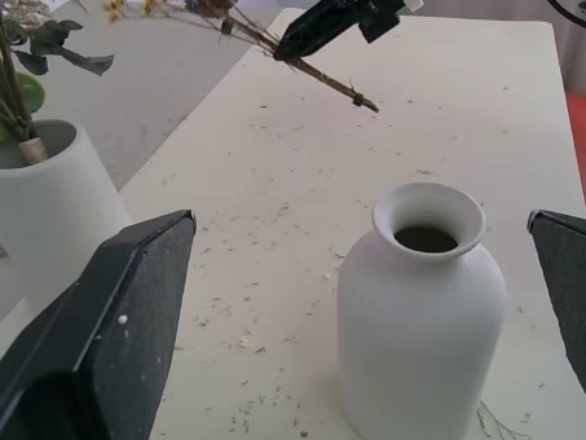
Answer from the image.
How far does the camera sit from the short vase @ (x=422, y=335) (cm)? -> It's 20.8 cm away.
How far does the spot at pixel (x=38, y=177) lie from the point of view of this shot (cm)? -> I'd say 25.2 cm.
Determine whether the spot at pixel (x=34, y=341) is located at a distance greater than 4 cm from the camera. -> Yes
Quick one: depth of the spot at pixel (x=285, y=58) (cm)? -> Its depth is about 39.4 cm.
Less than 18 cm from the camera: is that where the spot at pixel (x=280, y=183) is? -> No
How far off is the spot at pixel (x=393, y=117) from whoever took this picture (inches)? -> Somewhere near 20.4 in.
